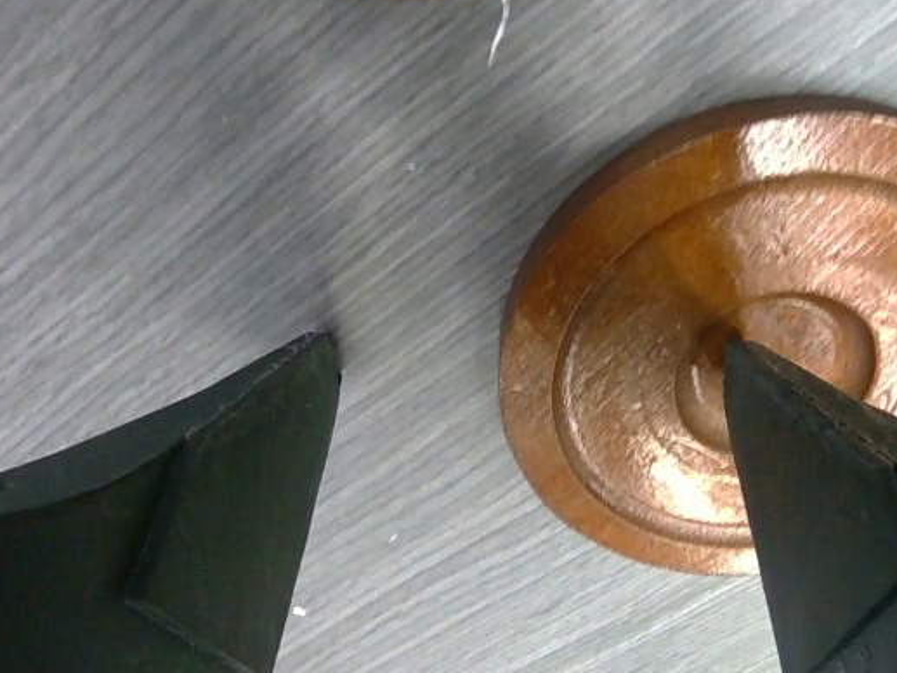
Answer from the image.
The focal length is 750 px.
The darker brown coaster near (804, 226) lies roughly 0.057 m from the fingertips.
